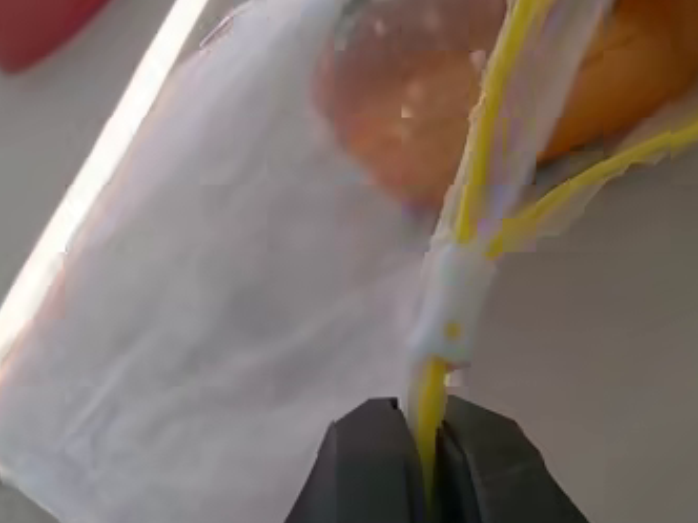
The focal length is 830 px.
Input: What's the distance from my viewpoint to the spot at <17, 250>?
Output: roughly 301 mm
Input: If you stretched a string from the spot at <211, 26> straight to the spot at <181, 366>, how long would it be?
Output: roughly 168 mm
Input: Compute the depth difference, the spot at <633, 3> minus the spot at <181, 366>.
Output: roughly -48 mm
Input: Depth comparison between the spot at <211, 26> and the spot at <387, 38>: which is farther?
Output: the spot at <211, 26>
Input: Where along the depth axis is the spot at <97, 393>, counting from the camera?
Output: roughly 210 mm
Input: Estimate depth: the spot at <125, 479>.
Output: roughly 183 mm
